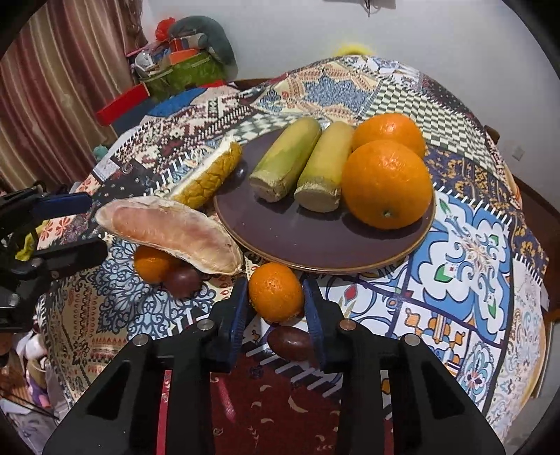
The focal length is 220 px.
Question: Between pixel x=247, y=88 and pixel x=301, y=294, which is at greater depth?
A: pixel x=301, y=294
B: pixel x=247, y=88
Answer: B

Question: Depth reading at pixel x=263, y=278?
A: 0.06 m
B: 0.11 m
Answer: B

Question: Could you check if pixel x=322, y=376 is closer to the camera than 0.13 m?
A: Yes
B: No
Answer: A

